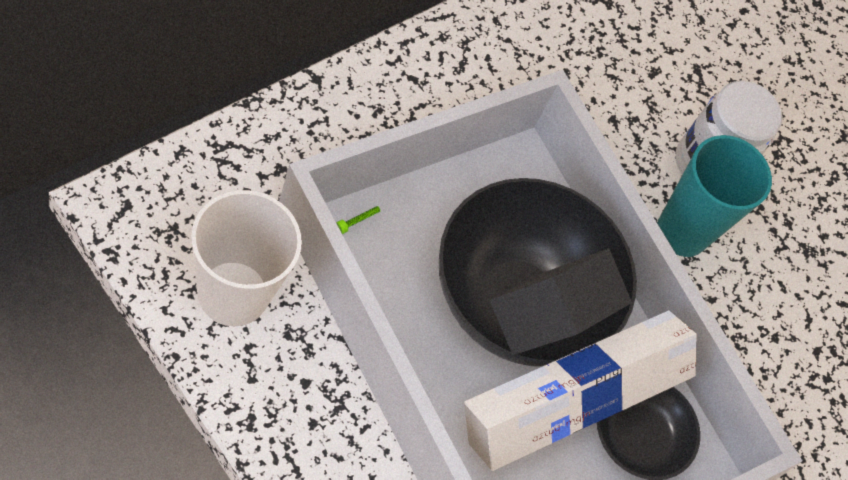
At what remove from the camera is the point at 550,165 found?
4.208ft

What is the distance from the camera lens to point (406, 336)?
1.178m

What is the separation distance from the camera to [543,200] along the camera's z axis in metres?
1.216

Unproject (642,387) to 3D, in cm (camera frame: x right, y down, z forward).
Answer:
(17.0, 11.5, 113.2)

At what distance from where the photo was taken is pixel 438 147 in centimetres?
123.0

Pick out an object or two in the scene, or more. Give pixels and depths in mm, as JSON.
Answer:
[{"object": "bowl", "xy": [521, 249], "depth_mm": 1231}]

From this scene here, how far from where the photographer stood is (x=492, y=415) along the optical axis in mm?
1078

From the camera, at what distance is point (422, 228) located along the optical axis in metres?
1.226

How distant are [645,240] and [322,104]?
0.992ft

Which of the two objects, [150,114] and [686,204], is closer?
[686,204]

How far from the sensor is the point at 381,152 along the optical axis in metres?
1.180

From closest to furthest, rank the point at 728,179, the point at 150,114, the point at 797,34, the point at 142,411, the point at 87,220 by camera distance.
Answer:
1. the point at 87,220
2. the point at 728,179
3. the point at 797,34
4. the point at 142,411
5. the point at 150,114

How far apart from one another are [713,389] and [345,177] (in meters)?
0.345

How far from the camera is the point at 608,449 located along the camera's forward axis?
1.150 metres

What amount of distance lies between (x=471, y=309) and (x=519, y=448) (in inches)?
5.66

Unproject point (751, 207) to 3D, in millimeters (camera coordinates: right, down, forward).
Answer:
(265, -26, 1177)

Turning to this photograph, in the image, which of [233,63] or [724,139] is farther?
[233,63]

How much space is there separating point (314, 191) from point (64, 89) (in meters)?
0.768
